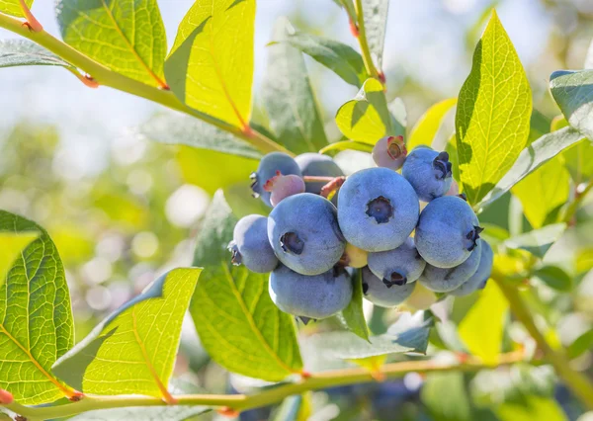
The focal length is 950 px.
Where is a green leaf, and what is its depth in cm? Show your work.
Position in the image: (491, 113)
Endpoints: (477, 202), (495, 12)
Size in pixels = √((495 - 477)² + (202 - 12)²) = 191 px
Actual size ≈ 4.2 cm
Depth = focal length · actual size / size in pixels = 950 · 4.2 / 191 = 20.9 cm
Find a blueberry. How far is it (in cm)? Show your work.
Position in the image: (377, 210)
Endpoints: (372, 168), (382, 250)
Size in pixels = √((382 - 372)² + (250 - 168)²) = 83 px
Actual size ≈ 1.6 cm
Depth = focal length · actual size / size in pixels = 950 · 1.6 / 83 = 18.3 cm
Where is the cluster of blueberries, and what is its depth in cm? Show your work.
Position in the image: (360, 229)
Endpoints: (233, 233), (480, 229)
Size in pixels = √((480 - 233)² + (233 - 229)²) = 247 px
Actual size ≈ 5.1 cm
Depth = focal length · actual size / size in pixels = 950 · 5.1 / 247 = 19.6 cm
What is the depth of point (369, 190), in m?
0.19
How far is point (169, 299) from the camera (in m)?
0.20
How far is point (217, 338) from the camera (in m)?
0.25
